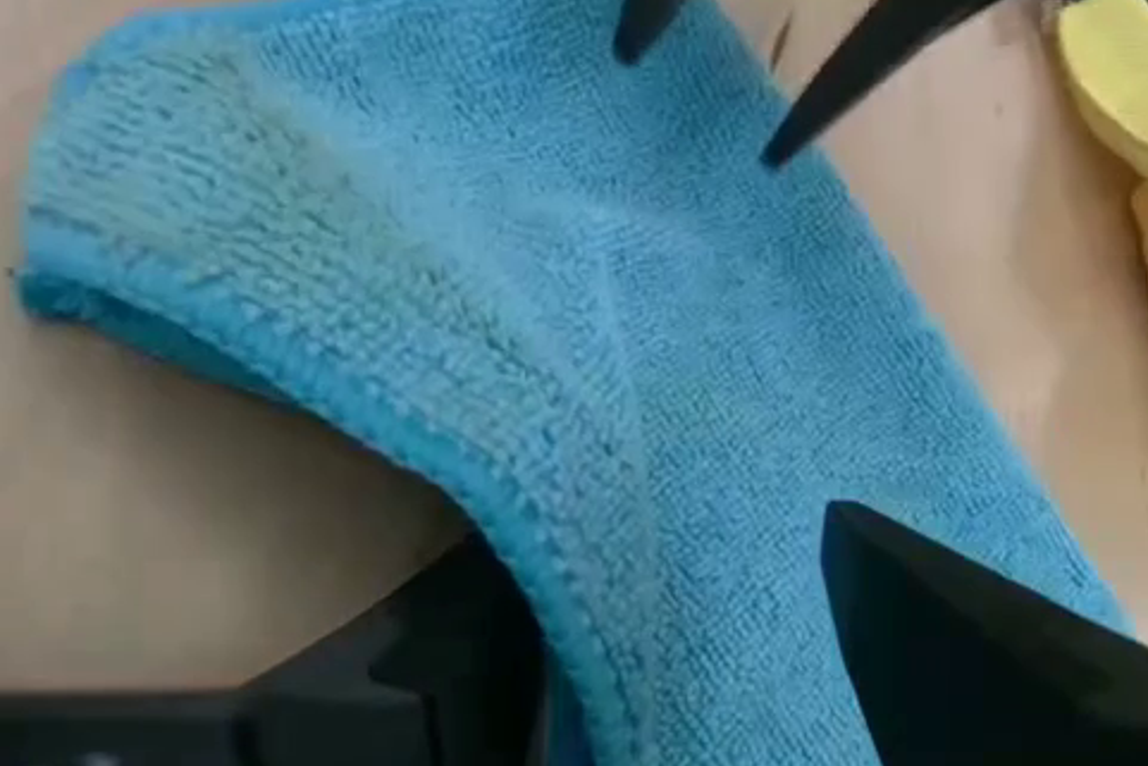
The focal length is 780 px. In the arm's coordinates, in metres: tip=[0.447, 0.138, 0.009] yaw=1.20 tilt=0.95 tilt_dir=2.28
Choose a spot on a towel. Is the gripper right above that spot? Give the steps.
Towel: at (445, 227)
Spot straight below the gripper: (651, 559)
Gap right in the image ≈ -0.039 m
Gap up in the image ≈ 0.037 m
Image right, in the arm's axes = (cos(yaw), sin(yaw)) = (cos(1.20), sin(1.20)) = (0.362, 0.932)
Image up, in the arm's axes = (-sin(yaw), cos(yaw)) = (-0.932, 0.362)
Move = gap right × image right + gap up × image up = -0.039 × (0.362, 0.932) + 0.037 × (-0.932, 0.362) = (-0.049, -0.023) m
New position = tip + move = (0.447, 0.138) + (-0.049, -0.023) = (0.398, 0.115) m
Distance to move = √((-0.049)² + (-0.023)²) = 0.054 m
Lined up (within 0.02 m)? 0.054 ≥ 0.02, so no
